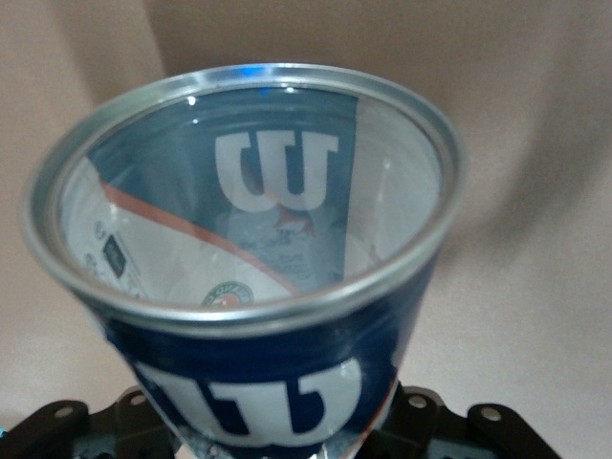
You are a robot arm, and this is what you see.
1. the depth at pixel 387,335? Roughly is fine. Spell it out.
Nine centimetres.
2. Please report the distance between the lens and pixel 115,165. Roughly is fine. Spell it out.
Ten centimetres.
3. Depth-wise, which is further back, pixel 37,381 or pixel 300,281?
Pixel 37,381.
4. How far is pixel 120,39 from me, looking through this camera? Roughly is fine. Spell it out.
Ten centimetres.
5. How far do you reckon pixel 596,96 is from pixel 37,381? Roughly is fine. Spell it out.
Thirty-seven centimetres.
